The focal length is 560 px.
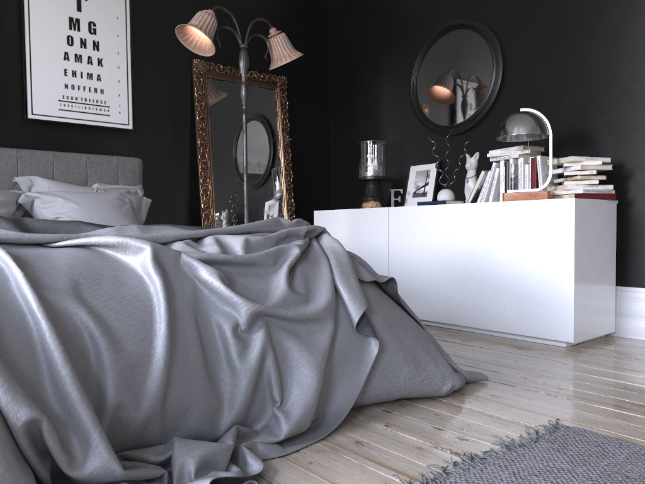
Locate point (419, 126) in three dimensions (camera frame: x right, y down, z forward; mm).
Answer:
(855, -1108, 4906)

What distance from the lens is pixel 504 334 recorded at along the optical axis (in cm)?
365

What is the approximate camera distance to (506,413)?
7.10ft

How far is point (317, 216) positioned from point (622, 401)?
10.3 feet

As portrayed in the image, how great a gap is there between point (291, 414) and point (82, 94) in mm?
3377

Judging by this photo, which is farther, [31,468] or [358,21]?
[358,21]

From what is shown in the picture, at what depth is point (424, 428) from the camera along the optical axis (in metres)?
2.02

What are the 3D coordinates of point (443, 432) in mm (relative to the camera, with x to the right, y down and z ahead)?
(429, 633, 1978)

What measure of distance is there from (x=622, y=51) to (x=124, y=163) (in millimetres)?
3591

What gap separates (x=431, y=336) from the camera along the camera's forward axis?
2601 mm

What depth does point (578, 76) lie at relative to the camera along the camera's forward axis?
382 cm

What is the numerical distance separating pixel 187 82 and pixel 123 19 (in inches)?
26.9

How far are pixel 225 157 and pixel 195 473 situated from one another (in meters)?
3.75

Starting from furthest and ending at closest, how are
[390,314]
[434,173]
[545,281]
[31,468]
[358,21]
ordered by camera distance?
[358,21] → [434,173] → [545,281] → [390,314] → [31,468]

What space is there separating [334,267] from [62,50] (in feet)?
10.2

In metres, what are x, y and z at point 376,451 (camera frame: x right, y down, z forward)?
(0.17, 0.64, 1.81)

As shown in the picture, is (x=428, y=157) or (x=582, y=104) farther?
(x=428, y=157)

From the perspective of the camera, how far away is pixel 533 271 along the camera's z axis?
3.41m

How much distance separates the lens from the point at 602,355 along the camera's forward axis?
3111 millimetres

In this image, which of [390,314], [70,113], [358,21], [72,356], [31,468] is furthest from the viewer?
[358,21]

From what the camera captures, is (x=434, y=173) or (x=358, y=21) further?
(x=358, y=21)

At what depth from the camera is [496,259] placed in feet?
11.9

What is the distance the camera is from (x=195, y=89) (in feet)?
15.7
